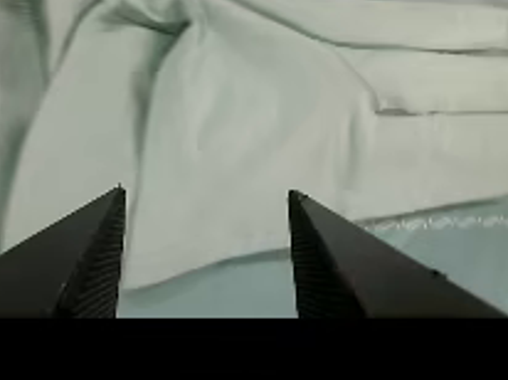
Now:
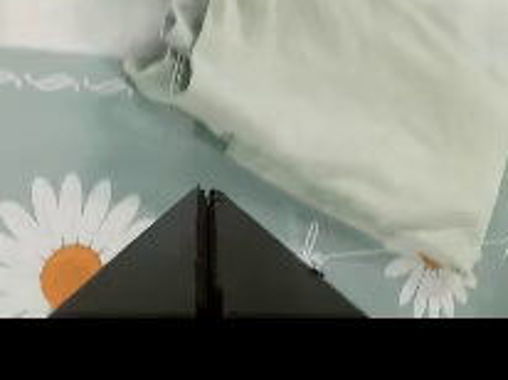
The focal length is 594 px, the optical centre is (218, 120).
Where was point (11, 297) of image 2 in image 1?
out of view
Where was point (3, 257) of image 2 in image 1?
out of view
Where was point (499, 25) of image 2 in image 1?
out of view
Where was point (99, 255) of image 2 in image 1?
out of view
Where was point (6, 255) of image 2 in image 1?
out of view
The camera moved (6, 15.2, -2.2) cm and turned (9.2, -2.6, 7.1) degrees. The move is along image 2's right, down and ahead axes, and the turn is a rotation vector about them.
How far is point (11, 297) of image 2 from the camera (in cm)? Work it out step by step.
Same point in image 1: out of view, so can't triangulate
Depth ≈ 33.4 cm
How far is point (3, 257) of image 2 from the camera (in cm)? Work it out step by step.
Same point in image 1: out of view, so can't triangulate
Depth ≈ 33.3 cm
